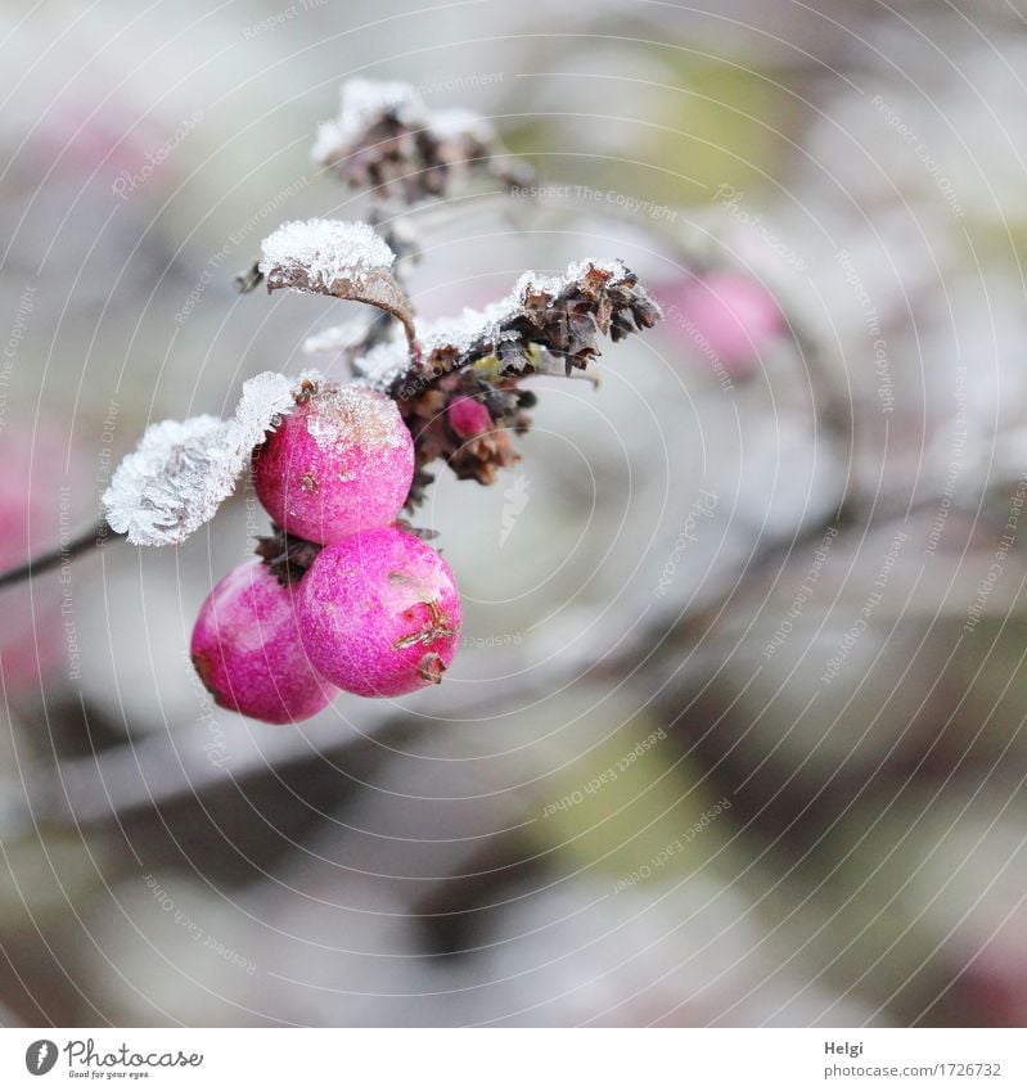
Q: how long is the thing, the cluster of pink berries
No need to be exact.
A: I'd put the cluster of pink berries at 2 cm.
